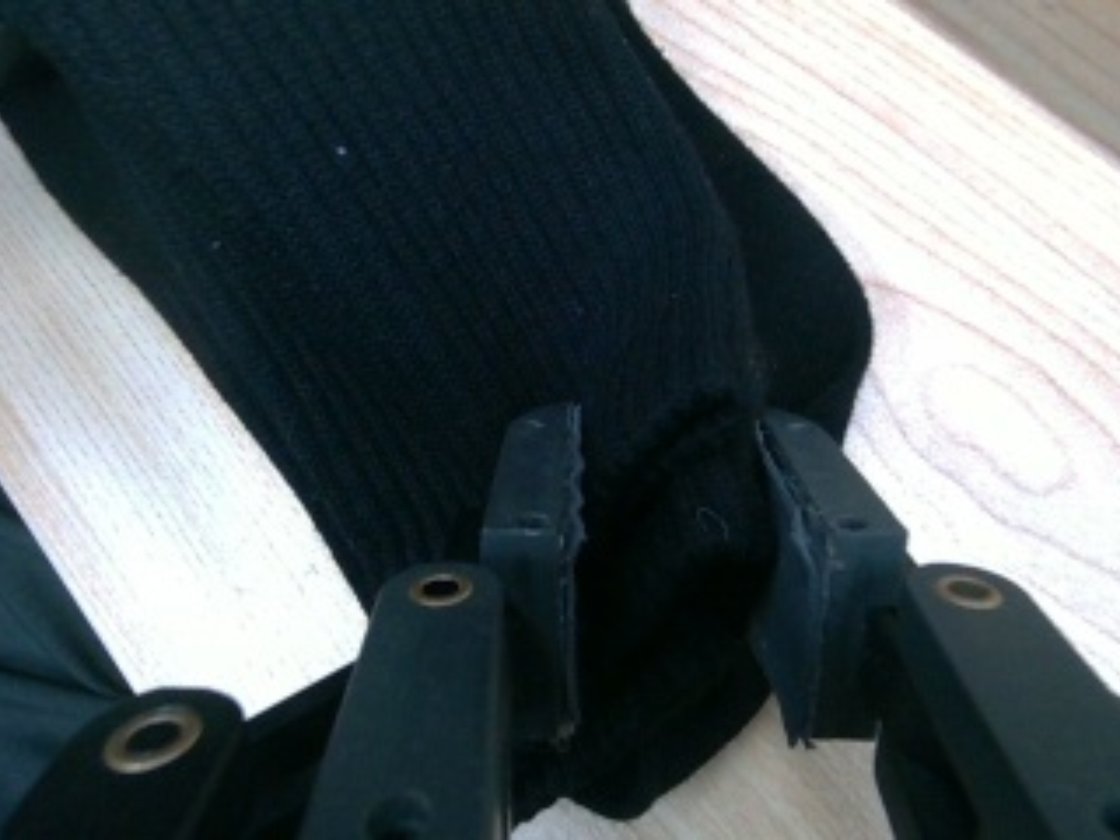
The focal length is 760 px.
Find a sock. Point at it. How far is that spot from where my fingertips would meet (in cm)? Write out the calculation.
Where the fingertips would meet: pixel (653, 463), depth: about 11.2 cm
Sock: pixel (439, 253), depth: about 9.1 cm
Forward = object depth - fingertip depth = 9.1 - 11.2 = -2.1 cm
Right of the fingertips: about -2.7 cm
Down from the fingertips: about -2.6 cm
Straight-line distance = sqrt(forward^2 + right^2 + down^2) = sqrt((-2.1)^2 + (-2.7)^2 + (-2.6)^2) = 4.3 cm
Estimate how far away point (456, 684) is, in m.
0.056
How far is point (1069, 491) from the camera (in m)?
0.111
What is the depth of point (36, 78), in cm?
10.1
